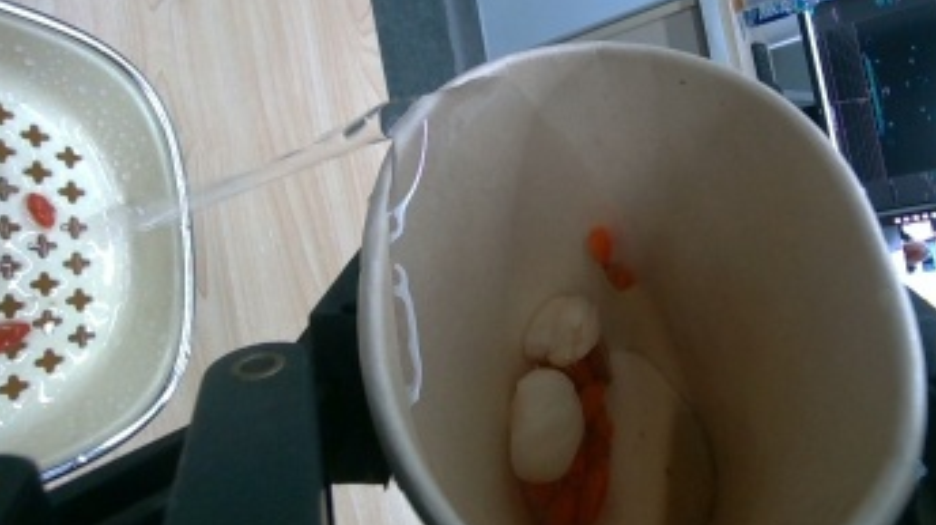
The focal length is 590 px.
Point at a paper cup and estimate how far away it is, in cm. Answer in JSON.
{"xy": [790, 297], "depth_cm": 9.2}
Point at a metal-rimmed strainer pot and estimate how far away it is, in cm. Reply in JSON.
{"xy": [178, 227], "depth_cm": 21.1}
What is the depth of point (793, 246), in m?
0.091
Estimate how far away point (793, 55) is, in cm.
178.4
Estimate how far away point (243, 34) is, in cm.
39.4
